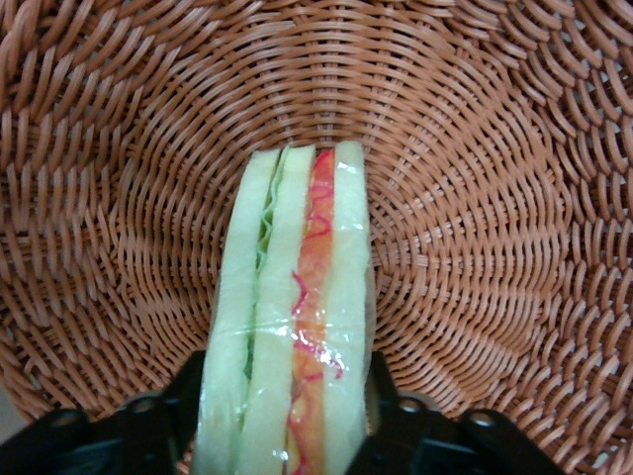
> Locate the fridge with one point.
fridge not found
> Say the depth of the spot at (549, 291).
approximately 7.1 inches
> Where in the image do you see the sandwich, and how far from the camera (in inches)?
(298, 298), 4.7 inches
